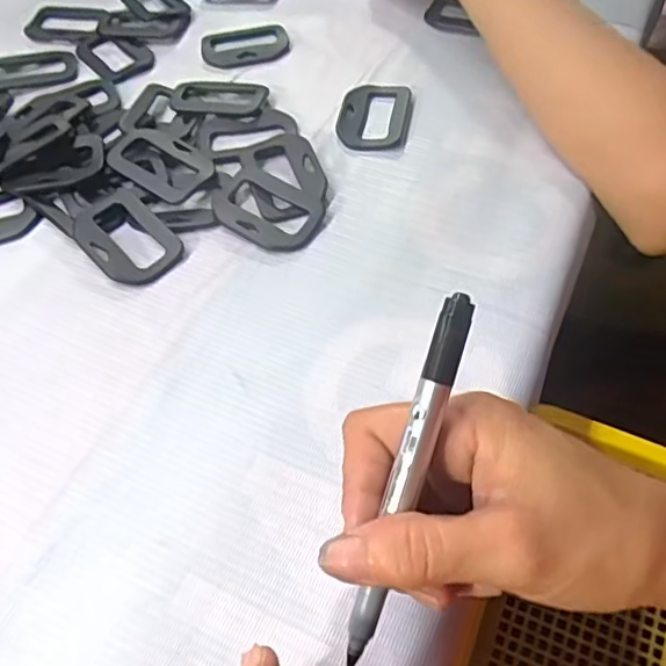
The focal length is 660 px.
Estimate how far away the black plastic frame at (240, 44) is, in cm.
46.5
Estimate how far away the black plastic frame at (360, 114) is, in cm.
41.4
